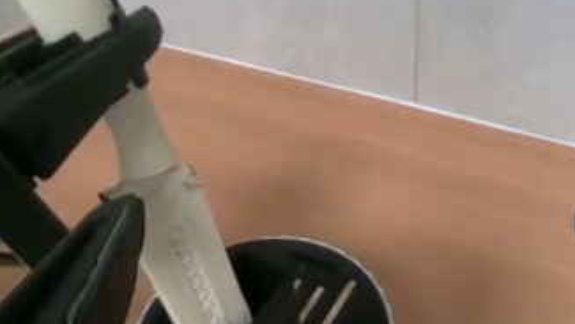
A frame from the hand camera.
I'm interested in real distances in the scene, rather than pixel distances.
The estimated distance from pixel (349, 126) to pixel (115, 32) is 58.8 cm.
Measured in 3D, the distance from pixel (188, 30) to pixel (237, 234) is 42.5 cm.
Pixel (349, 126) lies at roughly 80.6 cm from the camera.
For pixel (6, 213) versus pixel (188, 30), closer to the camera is pixel (6, 213).
